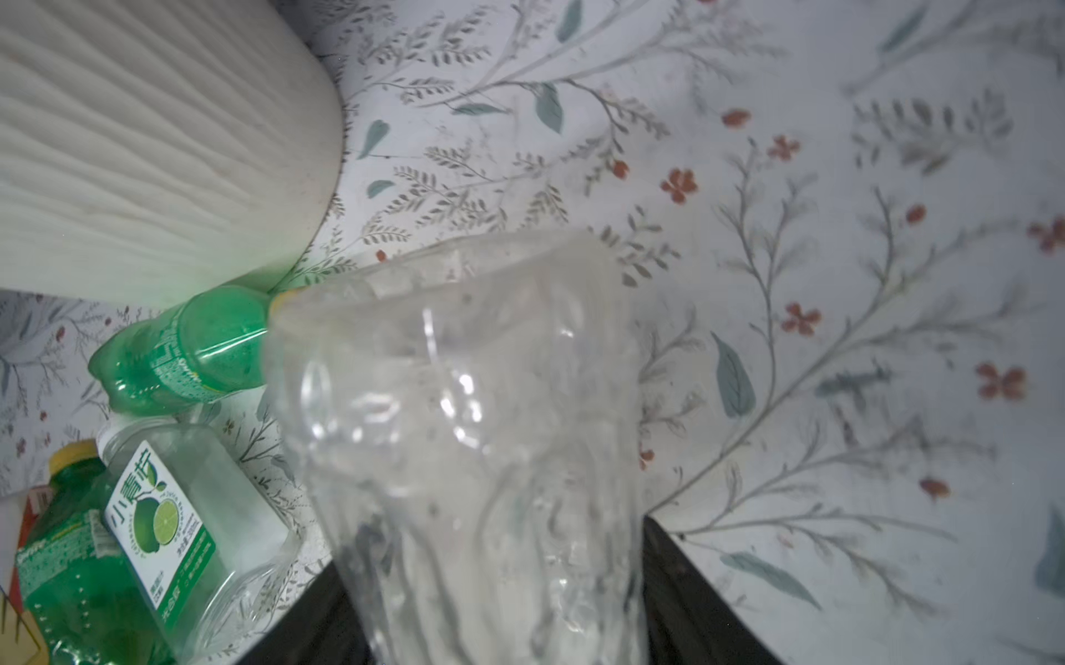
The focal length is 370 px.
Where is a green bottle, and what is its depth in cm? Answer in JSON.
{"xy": [183, 358], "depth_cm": 20.6}
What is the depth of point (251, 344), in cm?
22.0
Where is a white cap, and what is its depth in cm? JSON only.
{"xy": [123, 423], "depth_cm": 24.4}
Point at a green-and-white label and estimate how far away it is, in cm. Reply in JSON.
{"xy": [157, 525], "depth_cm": 21.3}
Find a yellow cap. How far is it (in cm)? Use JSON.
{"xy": [79, 451], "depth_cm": 25.2}
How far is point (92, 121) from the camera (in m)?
0.156
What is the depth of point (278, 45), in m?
0.230
